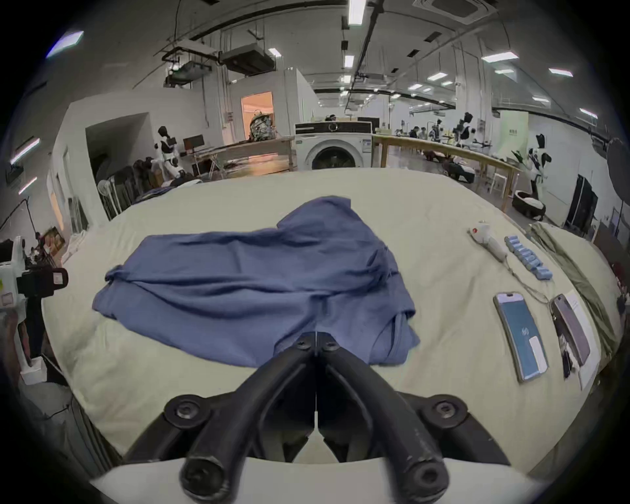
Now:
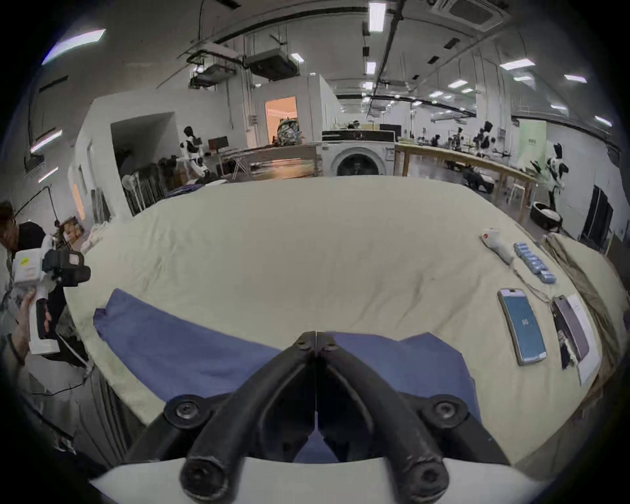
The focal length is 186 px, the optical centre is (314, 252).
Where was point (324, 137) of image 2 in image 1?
[297, 130]
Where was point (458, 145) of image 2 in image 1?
[437, 136]
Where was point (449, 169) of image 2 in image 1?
[428, 160]
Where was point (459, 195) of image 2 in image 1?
[445, 187]
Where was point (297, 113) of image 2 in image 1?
[274, 109]
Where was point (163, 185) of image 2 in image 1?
[139, 189]
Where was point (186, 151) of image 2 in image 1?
[160, 152]
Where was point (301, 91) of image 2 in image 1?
[277, 86]
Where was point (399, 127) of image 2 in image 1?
[377, 120]
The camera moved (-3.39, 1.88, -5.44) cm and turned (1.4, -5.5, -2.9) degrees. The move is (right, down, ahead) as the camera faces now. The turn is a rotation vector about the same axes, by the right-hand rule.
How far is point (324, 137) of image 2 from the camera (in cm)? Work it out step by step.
Same point in image 1: (297, 130)
Lens distortion: too large to triangulate
Depth by eye ≈ 131.0 cm
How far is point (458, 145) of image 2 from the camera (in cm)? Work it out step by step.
Same point in image 1: (437, 136)
Lens distortion: too large to triangulate
Depth by eye ≈ 423.5 cm
